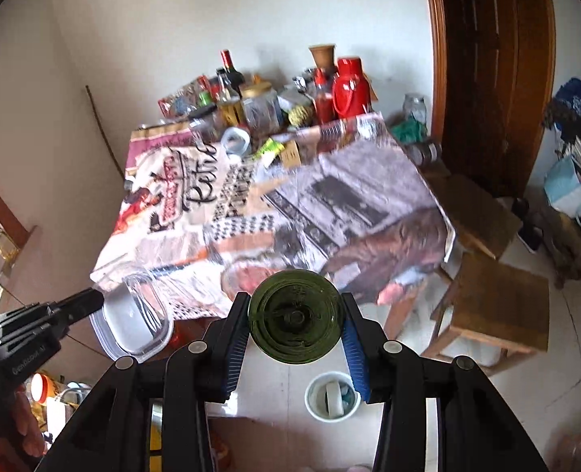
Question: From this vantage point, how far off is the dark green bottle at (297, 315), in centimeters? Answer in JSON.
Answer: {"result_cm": 11}

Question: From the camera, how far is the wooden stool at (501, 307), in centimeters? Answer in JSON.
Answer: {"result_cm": 46}

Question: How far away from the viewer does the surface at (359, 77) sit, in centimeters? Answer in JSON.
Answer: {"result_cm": 52}

